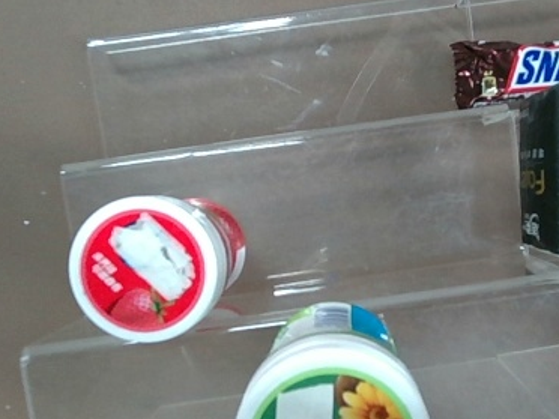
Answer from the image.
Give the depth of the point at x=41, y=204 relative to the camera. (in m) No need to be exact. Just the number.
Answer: 0.40
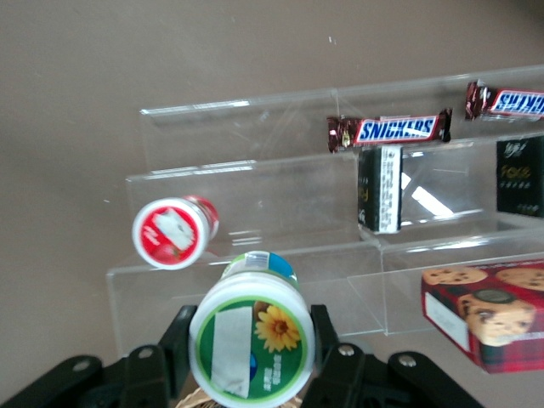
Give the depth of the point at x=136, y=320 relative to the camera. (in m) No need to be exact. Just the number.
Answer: 0.28
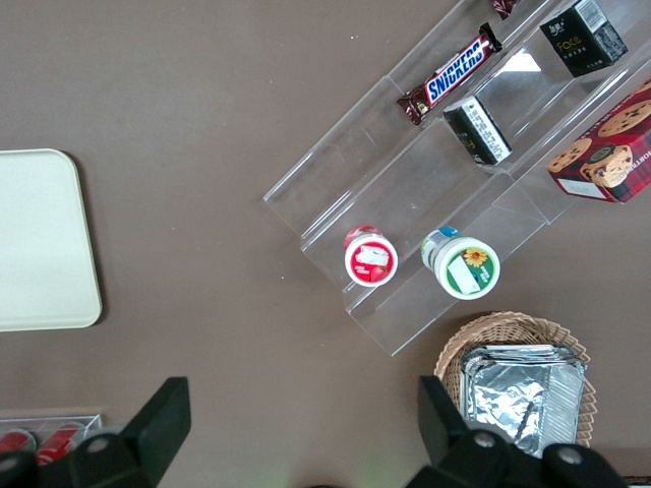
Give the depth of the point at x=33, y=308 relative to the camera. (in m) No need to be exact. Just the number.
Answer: 0.59
